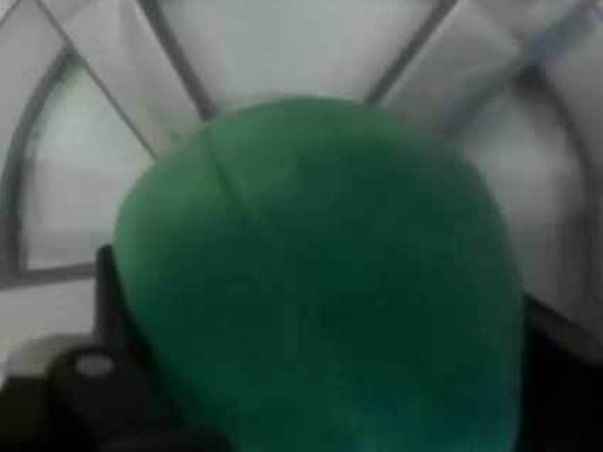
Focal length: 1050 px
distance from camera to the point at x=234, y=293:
143 mm
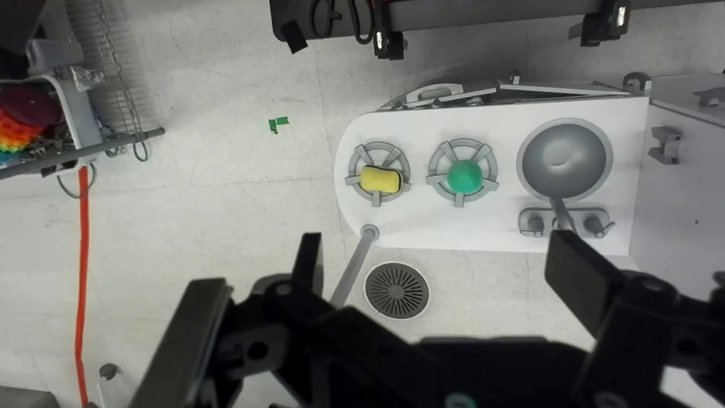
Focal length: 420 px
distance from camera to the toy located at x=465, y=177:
800 mm
